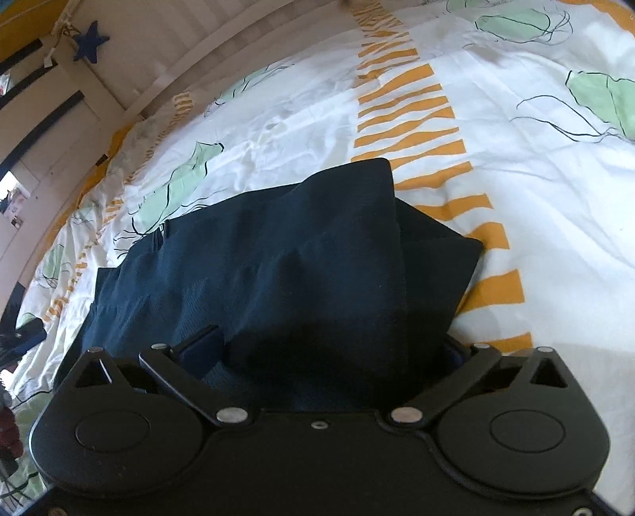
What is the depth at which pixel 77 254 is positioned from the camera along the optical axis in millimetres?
682

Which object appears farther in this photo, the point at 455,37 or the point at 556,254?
the point at 455,37

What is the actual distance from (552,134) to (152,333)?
1.017 feet

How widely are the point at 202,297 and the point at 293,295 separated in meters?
0.069

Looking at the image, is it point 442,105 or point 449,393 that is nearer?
point 449,393

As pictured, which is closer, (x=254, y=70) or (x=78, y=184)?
(x=254, y=70)

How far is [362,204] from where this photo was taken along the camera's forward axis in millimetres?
141

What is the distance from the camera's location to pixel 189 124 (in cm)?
85.1

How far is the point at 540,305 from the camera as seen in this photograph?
0.332ft

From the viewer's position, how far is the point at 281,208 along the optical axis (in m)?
0.170

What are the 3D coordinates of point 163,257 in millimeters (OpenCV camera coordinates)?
(-128, -2, 215)

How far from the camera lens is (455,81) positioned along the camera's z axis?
0.235 m

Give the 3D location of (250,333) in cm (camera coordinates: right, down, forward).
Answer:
(-3.2, 3.3, 12.8)

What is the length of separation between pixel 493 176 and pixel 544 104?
0.337ft

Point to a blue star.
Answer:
(89, 46)

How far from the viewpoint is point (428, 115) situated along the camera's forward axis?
0.229m

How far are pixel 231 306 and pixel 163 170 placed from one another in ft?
2.117

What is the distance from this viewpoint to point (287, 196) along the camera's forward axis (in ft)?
0.569
